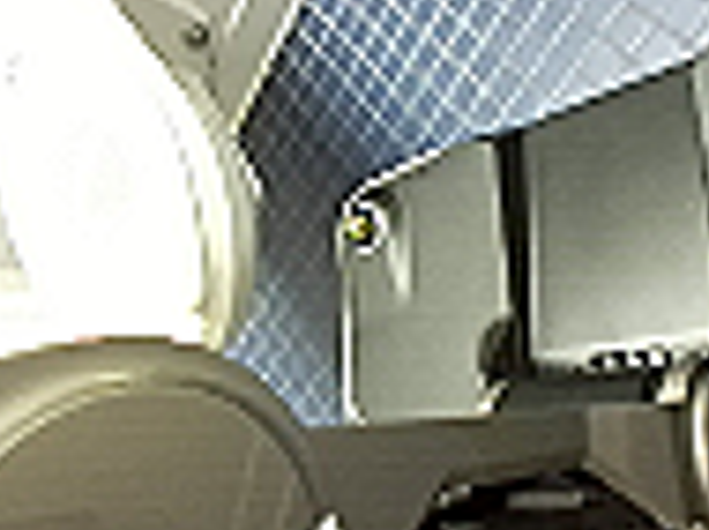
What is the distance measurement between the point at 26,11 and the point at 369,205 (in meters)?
0.690

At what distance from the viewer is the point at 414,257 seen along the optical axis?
0.667m

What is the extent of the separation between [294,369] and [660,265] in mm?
841

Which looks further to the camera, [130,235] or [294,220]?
[294,220]

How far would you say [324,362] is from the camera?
3.875ft

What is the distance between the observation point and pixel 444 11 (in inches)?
38.77

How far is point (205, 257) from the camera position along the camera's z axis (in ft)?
2.505

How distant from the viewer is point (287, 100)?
4.122 feet

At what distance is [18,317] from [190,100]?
27.99 inches

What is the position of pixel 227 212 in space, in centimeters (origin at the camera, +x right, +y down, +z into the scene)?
(-14.0, -5.9, 75.7)

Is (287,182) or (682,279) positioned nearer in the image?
(682,279)

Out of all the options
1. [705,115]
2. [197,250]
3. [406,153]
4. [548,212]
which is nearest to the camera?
[705,115]

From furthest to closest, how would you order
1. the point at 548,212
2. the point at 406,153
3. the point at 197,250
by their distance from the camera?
the point at 406,153
the point at 197,250
the point at 548,212

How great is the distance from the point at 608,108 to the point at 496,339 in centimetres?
23.0

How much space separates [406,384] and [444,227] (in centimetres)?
16.6

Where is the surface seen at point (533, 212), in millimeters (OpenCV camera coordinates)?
(171, -50, 606)

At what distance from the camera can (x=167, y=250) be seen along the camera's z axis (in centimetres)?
81.2

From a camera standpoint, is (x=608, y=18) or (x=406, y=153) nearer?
(x=608, y=18)

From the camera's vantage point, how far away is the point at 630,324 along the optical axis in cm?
52.4

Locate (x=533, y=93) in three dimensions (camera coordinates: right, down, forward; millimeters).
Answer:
(247, -236, 876)

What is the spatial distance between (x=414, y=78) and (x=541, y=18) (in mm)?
229

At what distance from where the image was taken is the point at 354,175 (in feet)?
3.682

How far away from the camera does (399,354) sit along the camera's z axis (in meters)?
0.678
